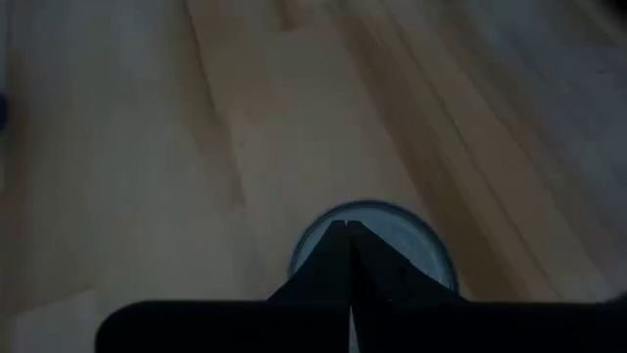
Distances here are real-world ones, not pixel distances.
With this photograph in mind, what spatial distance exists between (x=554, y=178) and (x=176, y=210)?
0.242 meters

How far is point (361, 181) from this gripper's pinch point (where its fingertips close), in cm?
9.4

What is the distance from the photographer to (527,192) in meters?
0.203

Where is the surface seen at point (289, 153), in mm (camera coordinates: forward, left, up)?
(206, 17, 16)

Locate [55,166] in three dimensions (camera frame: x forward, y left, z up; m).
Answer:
(0.194, 0.161, 0.008)

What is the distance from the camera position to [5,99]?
8.57 inches

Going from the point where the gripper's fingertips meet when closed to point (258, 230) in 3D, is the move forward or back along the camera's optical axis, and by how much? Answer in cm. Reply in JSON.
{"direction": "forward", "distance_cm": 7.4}

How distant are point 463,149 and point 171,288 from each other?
19.8 cm

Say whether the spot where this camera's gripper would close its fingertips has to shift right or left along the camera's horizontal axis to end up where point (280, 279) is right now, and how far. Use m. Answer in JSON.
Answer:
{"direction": "left", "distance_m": 0.030}

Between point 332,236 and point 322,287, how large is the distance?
29mm

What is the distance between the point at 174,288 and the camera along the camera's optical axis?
0.167m

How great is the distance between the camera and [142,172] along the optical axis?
0.195 meters

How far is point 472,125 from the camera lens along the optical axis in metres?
0.224

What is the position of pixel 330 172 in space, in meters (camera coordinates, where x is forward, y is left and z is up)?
(0.202, -0.009, 0.004)

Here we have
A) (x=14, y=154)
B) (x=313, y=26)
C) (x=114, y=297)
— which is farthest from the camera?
(x=313, y=26)

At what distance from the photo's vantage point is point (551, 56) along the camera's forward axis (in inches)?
10.28

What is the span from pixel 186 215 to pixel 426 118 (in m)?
0.171

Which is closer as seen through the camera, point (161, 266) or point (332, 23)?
point (161, 266)

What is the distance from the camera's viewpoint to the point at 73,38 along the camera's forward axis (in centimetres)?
24.5

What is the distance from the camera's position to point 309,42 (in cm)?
25.7

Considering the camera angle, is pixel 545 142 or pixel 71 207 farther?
pixel 545 142

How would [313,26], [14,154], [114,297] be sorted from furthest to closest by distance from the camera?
1. [313,26]
2. [14,154]
3. [114,297]

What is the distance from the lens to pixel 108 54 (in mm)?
241

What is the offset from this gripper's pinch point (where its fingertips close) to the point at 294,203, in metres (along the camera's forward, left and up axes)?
(0.082, 0.024, 0.004)

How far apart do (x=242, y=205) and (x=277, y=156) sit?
3.9cm

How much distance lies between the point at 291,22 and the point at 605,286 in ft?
0.926

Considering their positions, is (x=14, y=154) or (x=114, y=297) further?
(x=14, y=154)
